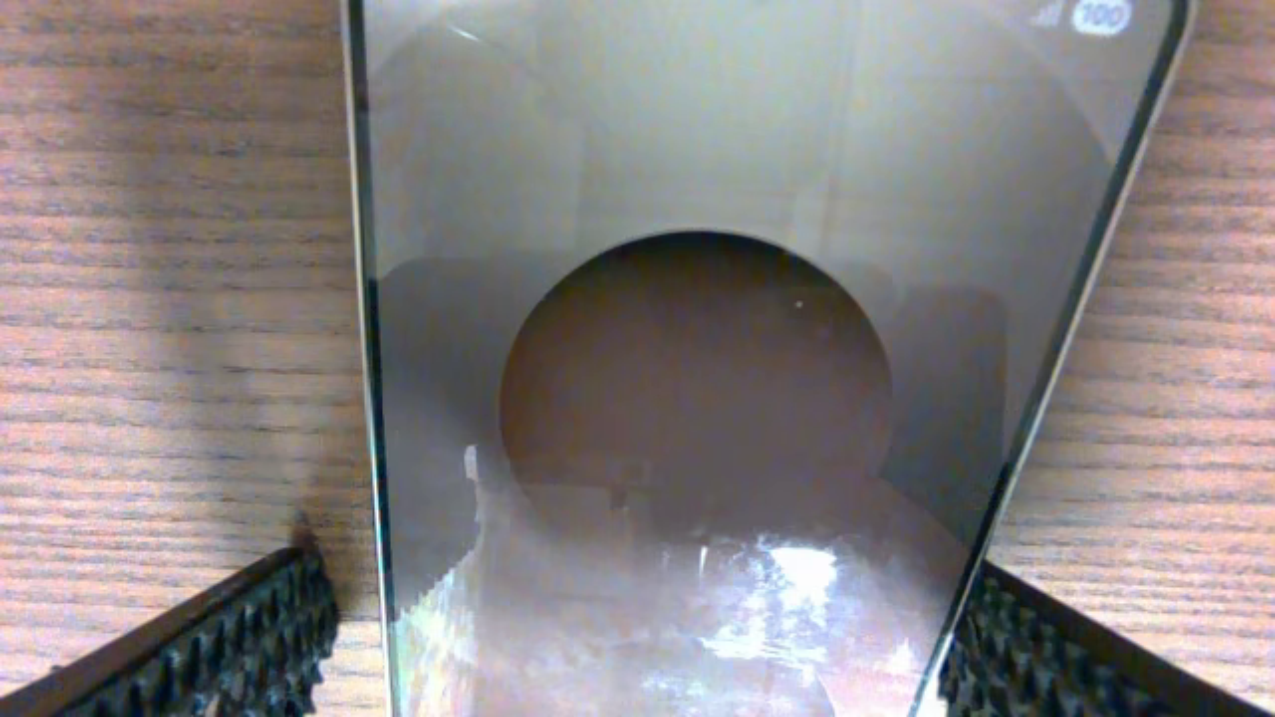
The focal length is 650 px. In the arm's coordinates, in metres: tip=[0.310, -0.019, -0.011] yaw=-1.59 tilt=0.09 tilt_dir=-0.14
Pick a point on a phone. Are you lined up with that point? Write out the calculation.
Phone: at (738, 212)
Spot straight below the gripper: (636, 588)
Error right in the image ≈ 0.011 m
Error up in the image ≈ 0.055 m
Image right, in the arm's axes = (cos(yaw), sin(yaw)) = (cos(-1.59), sin(-1.59)) = (-0.019, -1.000)
Image up, in the arm's axes = (-sin(yaw), cos(yaw)) = (1.000, -0.019)
Move = error right × image right + error up × image up = 0.011 × (-0.019, -1.000) + 0.055 × (1.000, -0.019) = (0.055, -0.012) m
Target = tip + move = (0.310, -0.019) + (0.055, -0.012) = (0.365, -0.031) m
Length of the move = √(0.055² + (-0.012)²) = 0.056 m
Lined up (within 0.02 m)? 0.056 ≥ 0.02, so no
